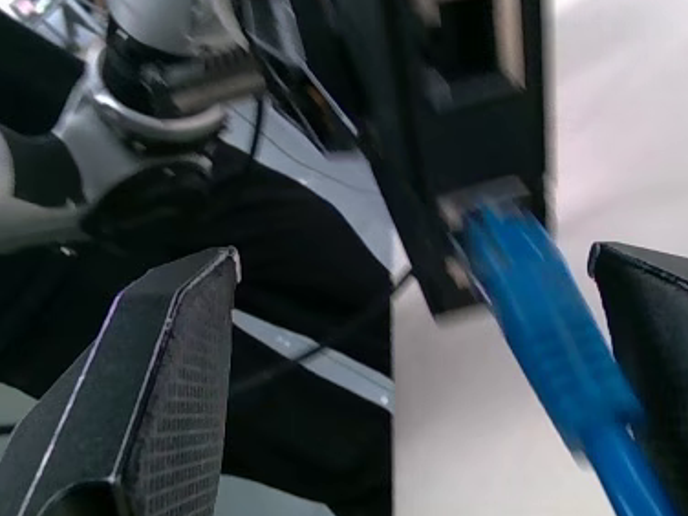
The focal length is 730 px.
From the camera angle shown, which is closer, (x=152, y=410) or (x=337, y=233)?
(x=152, y=410)

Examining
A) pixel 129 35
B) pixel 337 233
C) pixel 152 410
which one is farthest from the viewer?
pixel 337 233

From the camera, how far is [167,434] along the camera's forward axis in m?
0.069

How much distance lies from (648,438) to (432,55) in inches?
2.10

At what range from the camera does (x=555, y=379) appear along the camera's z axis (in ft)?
0.279

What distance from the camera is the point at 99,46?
29.3 cm

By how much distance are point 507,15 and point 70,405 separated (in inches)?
2.65

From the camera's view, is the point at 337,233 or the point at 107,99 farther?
the point at 337,233

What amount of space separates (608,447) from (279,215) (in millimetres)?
771

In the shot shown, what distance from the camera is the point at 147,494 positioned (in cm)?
6.3

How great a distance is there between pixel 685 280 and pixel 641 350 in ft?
0.039

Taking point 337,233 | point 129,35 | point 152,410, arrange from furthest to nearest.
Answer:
1. point 337,233
2. point 129,35
3. point 152,410

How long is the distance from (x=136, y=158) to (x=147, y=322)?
0.259m

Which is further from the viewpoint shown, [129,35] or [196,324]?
[129,35]

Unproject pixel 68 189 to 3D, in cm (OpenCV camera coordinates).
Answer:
(-12.2, -3.0, 32.0)

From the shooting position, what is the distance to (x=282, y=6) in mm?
143

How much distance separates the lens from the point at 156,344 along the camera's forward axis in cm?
7.1

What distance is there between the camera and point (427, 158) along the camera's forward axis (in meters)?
0.100

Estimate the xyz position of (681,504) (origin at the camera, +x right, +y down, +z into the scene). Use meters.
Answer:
(0.036, 0.026, 0.077)

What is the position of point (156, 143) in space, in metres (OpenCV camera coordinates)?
(-0.081, -0.049, 0.311)

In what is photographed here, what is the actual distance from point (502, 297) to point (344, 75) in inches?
1.83

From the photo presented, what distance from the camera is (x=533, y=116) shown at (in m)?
0.098

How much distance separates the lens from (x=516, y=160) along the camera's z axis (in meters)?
0.102
